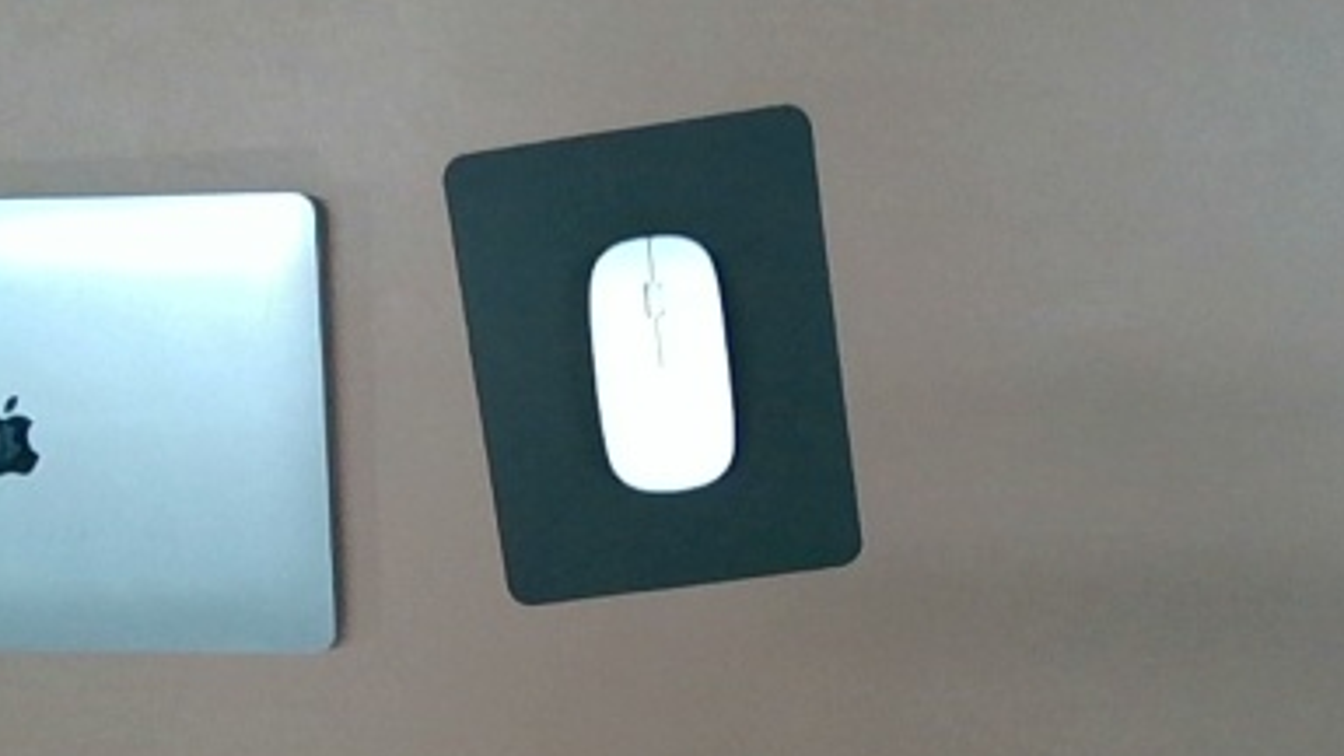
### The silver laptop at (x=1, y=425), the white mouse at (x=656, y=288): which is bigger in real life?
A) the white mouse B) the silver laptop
B

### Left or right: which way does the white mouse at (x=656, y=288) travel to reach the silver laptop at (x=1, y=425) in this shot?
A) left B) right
A

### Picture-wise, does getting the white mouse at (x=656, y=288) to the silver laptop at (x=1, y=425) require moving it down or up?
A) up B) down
B

